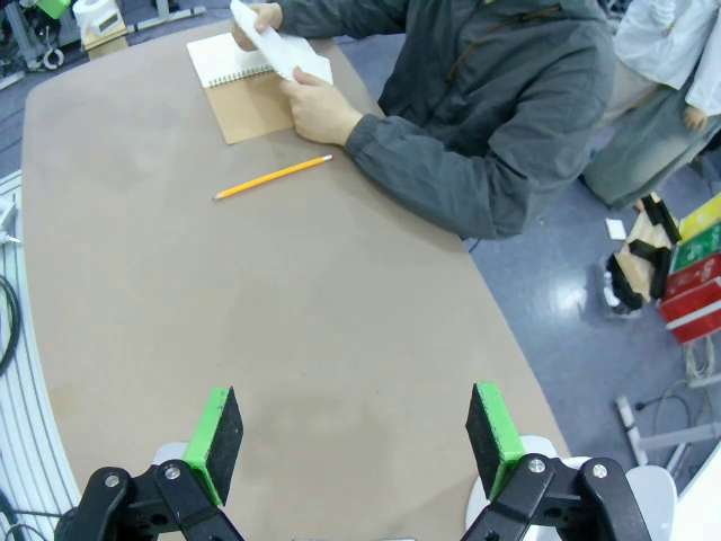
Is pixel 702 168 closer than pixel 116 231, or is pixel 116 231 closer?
pixel 116 231

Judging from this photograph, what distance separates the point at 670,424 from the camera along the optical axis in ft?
5.067

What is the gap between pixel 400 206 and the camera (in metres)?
0.570

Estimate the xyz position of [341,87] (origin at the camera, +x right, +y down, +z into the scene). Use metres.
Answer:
(-0.033, -0.324, 0.638)

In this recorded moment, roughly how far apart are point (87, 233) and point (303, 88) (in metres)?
0.364

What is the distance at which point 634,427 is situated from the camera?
143.8 centimetres

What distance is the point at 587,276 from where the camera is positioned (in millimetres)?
1728

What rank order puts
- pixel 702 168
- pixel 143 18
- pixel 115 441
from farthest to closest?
pixel 702 168 > pixel 143 18 > pixel 115 441

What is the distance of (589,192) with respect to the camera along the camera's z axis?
194.2 centimetres

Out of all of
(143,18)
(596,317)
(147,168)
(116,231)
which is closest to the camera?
(116,231)

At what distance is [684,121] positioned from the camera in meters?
1.203

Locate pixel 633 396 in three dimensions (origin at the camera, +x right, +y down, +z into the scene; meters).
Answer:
(1.267, 0.541, 1.559)

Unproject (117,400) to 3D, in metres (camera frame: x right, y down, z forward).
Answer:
(-0.285, 0.141, 0.405)

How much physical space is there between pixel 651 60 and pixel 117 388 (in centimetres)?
180.3

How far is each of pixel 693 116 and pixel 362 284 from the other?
148.7 cm

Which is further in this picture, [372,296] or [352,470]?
[372,296]

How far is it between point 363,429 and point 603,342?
1.606 meters

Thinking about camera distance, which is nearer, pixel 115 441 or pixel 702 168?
pixel 115 441

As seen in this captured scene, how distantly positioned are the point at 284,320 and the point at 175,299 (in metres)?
0.138

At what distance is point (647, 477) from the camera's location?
299 millimetres

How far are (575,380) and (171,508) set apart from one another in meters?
1.771

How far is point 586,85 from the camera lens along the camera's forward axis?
1.384 ft

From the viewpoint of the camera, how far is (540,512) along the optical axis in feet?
0.272
